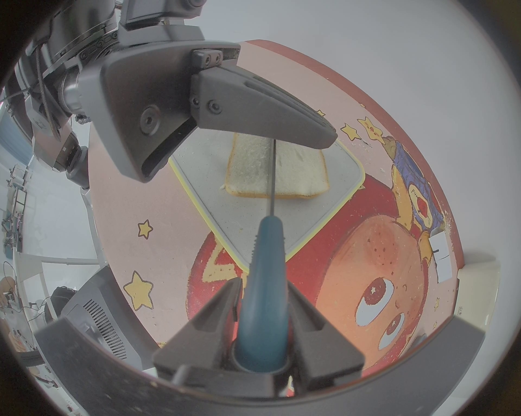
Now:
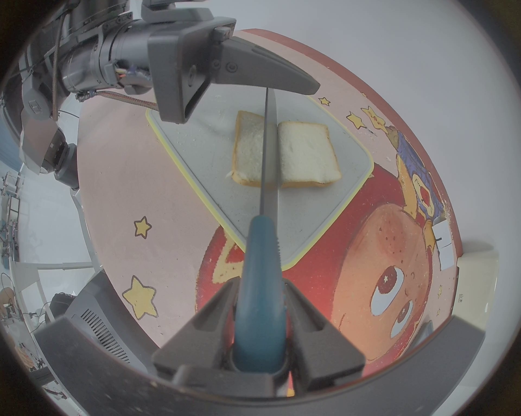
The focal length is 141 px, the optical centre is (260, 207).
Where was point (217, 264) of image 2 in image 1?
[207, 265]
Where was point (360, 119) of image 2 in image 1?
[355, 130]
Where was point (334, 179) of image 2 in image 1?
[321, 191]
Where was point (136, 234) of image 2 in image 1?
[139, 235]
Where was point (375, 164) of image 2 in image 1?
[367, 175]
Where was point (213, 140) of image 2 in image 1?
[210, 153]
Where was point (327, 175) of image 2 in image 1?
[313, 187]
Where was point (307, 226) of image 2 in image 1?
[290, 235]
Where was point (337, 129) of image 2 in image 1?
hidden
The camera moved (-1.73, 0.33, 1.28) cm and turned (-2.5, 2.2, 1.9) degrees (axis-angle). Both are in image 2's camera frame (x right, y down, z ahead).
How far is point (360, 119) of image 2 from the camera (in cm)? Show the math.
In image 1: (355, 130)
Lens distortion: too large to triangulate
Depth by eye ≈ 18.1 cm
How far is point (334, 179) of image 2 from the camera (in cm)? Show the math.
In image 1: (321, 191)
Lens distortion: too large to triangulate
Depth by eye ≈ 12.5 cm
